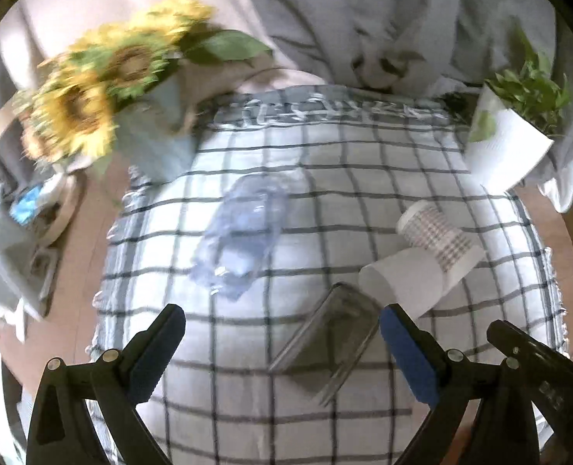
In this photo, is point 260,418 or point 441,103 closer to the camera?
point 260,418

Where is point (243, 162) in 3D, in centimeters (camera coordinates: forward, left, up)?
(34.7, 6.4, 10.7)

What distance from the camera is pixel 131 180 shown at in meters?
0.35

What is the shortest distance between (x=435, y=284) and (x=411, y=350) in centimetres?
13.9

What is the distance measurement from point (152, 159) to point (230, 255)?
0.578 ft

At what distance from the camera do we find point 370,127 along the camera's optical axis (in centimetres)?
37.8

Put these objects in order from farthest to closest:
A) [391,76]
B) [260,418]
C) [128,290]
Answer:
1. [391,76]
2. [128,290]
3. [260,418]

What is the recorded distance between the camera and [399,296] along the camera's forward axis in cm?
17.4

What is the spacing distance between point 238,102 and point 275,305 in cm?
33.1

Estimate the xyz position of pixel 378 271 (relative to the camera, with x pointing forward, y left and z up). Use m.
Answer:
(0.197, -0.081, -0.034)

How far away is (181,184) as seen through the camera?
0.33 m

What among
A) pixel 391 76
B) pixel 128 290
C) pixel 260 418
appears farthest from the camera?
pixel 391 76

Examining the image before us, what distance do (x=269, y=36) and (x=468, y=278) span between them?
0.44 m

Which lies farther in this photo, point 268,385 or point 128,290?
point 128,290

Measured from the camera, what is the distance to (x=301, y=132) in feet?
1.24

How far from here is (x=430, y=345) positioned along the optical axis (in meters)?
0.07

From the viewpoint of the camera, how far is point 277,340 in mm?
229

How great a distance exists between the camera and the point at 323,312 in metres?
0.24

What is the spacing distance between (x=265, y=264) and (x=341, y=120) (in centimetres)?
29.5

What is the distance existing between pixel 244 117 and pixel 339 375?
40.0 centimetres

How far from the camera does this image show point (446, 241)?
20.2 cm

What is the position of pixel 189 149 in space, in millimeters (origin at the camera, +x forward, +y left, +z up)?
(315, 142, 123)
